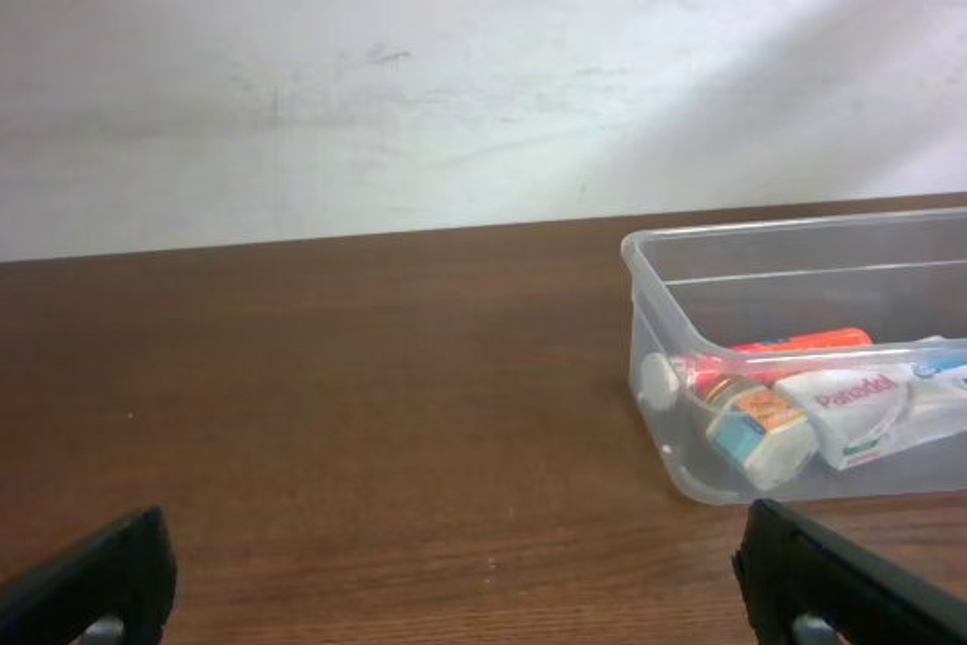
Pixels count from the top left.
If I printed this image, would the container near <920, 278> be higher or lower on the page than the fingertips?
higher
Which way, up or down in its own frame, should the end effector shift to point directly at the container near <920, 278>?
down
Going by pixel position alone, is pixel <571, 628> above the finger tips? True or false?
false
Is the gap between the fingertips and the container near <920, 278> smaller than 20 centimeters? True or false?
false
